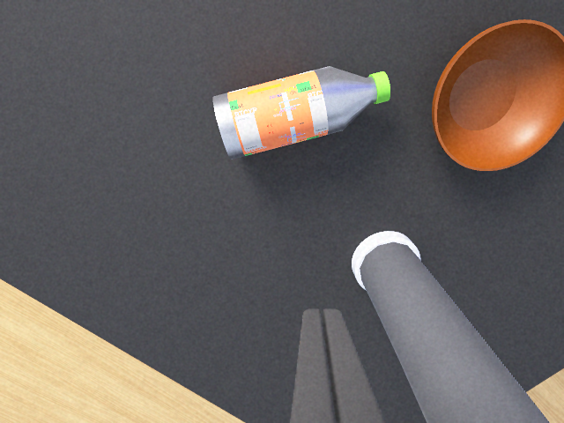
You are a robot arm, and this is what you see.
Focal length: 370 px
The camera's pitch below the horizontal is 65°.
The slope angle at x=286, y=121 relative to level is 4°.
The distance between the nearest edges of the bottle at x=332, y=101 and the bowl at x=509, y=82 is 48 mm.
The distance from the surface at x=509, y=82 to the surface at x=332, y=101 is 227 mm.
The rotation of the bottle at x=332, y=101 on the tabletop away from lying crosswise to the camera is 13°.
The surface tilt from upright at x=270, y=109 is 69°.
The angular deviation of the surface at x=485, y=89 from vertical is 90°.
